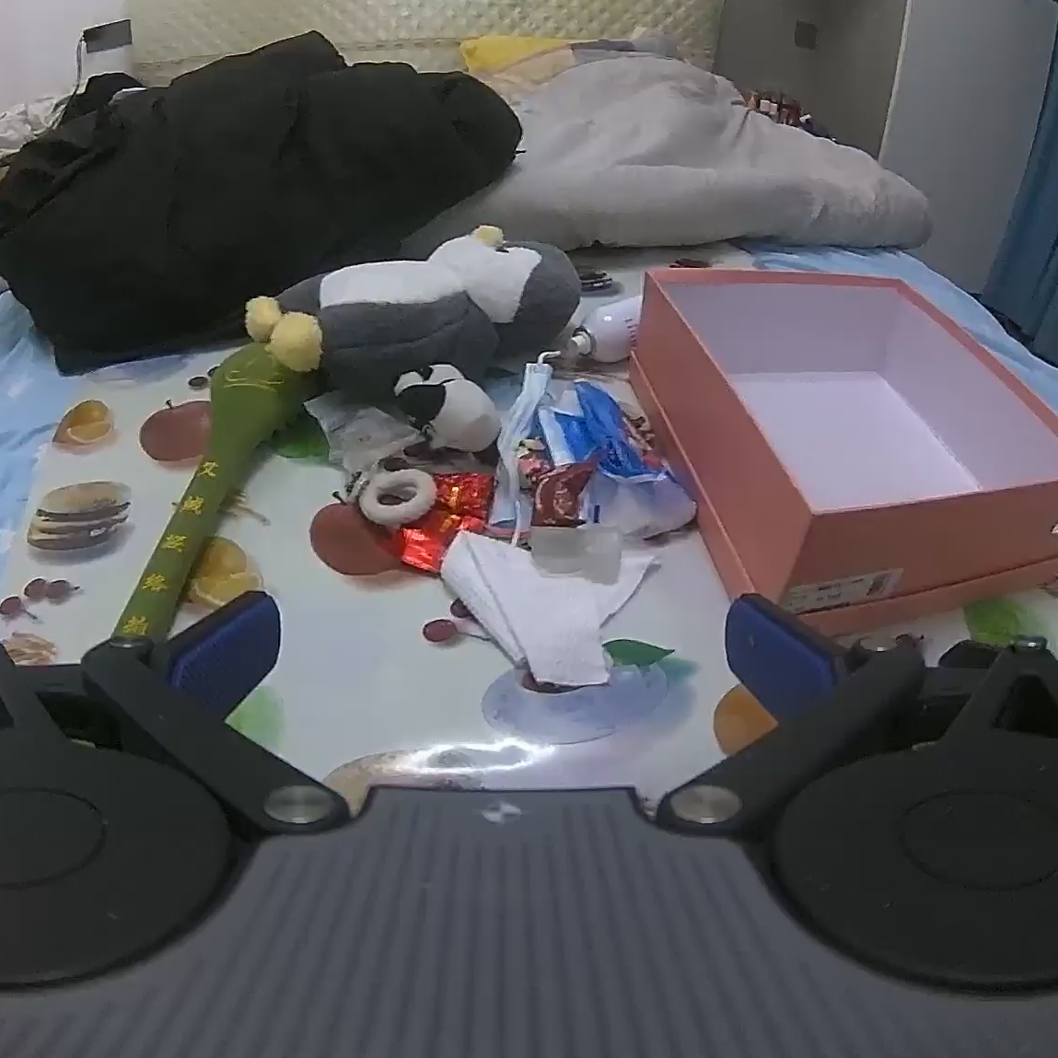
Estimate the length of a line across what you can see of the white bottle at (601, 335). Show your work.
Real size ≈ 5.8 cm
Edges: (601, 362), (602, 306)
Size in pixels = √((602 - 601)² + (362 - 306)²) = 56 px
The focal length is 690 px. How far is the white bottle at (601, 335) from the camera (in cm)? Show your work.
Distance from the camera = focal length × real size / size in pixels = 690 × 5.8 / 56 = 71.5 cm
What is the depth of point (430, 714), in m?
0.382
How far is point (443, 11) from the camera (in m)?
1.762
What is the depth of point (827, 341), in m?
0.685
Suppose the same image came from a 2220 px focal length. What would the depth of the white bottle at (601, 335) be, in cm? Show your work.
Distance from the camera = focal length × real size / size in pixels = 2220 × 5.8 / 56 = 229.9 cm
